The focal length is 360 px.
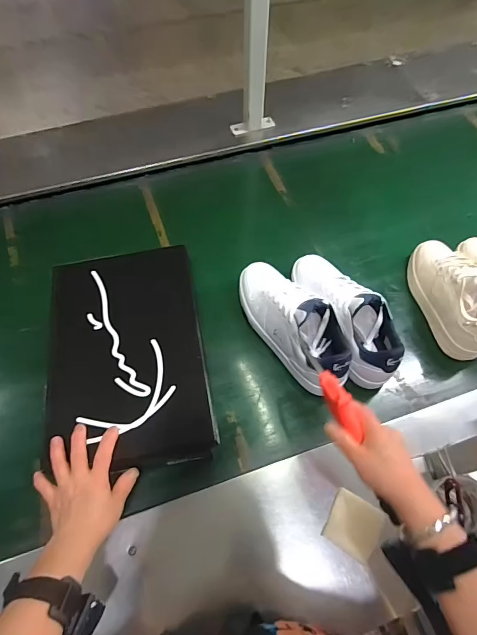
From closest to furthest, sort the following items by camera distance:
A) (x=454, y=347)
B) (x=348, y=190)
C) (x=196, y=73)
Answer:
(x=454, y=347)
(x=348, y=190)
(x=196, y=73)

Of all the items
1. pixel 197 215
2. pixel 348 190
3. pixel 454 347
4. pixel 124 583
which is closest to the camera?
pixel 124 583

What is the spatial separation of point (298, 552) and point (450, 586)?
21.8 centimetres

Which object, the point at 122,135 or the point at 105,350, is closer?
the point at 105,350

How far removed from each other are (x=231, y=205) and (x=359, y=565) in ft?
3.096

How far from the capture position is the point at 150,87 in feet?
6.880

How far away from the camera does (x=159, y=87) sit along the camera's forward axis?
208.5 cm

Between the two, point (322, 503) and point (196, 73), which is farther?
point (196, 73)

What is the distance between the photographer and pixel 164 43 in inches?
84.94

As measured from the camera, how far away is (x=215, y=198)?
1097mm

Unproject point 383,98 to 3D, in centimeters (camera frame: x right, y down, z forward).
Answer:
(39.4, -58.5, 105.7)

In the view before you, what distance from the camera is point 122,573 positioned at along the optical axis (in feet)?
1.489

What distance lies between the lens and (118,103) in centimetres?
209.4

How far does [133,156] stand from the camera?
3.480ft

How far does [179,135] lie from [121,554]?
1.034 meters

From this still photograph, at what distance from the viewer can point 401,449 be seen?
15.07 inches

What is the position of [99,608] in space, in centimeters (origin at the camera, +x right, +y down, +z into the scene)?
(-14.8, 31.3, 34.9)

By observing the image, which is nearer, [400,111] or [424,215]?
[424,215]

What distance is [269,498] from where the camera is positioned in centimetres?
50.9

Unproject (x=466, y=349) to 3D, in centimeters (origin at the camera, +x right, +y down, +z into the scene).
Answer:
(41.0, 6.3, 65.2)

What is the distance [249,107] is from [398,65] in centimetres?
51.9

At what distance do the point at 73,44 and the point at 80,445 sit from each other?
2602 mm

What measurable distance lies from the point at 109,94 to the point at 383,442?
7.802 feet
